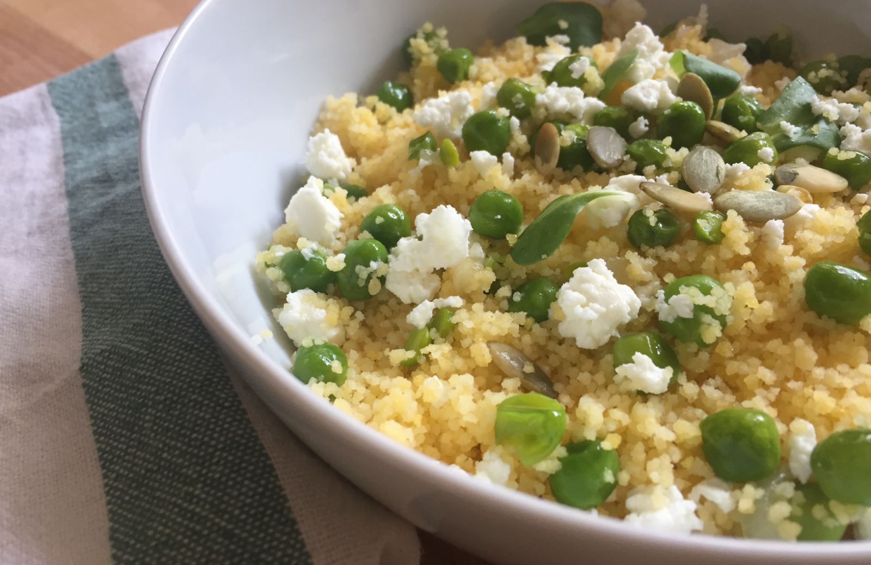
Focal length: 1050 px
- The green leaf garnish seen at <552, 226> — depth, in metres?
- 0.132 m
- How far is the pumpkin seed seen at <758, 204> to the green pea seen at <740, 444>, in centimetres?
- 3.5 cm
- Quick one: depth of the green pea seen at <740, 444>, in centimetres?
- 11.1 cm
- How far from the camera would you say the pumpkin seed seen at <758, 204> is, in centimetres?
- 13.2 cm
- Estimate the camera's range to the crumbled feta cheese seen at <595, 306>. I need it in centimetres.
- 12.4 cm
